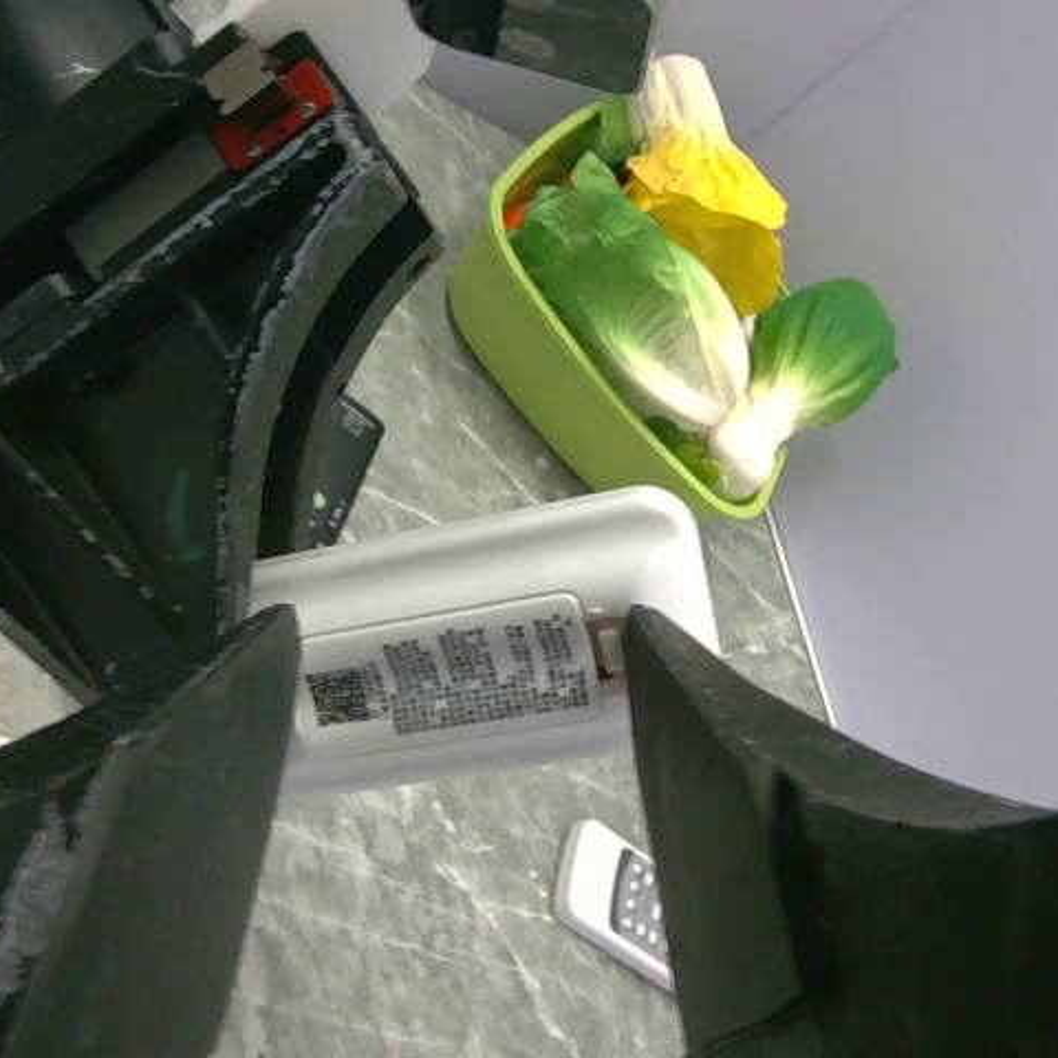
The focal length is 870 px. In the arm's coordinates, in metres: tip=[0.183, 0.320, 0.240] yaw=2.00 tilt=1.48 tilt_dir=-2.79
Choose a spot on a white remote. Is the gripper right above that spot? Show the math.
White remote: at (607, 887)
Where the gripper would land: (456, 631)
Error right in the image ≈ 0.260 m
Error up in the image ≈ 0.018 m, ignoring height (the point only appears below the landing spot because of the viewpoint)
Image right, in the arm's axes = (cos(yaw), sin(yaw)) = (cos(2.00), sin(2.00)) = (-0.416, 0.909)
Image up, in the arm's axes = (-sin(yaw), cos(yaw)) = (-0.909, -0.416)
Move = error right × image right + error up × image up = 0.260 × (-0.416, 0.909) + 0.018 × (-0.909, -0.416) = (-0.125, 0.229) m
Goal = tip + move = (0.183, 0.320) + (-0.125, 0.229) = (0.058, 0.549) m
Length of the move = √((-0.125)² + 0.229²) = 0.261 m
Lined up (within 0.02 m)? 0.261 ≥ 0.02, so no
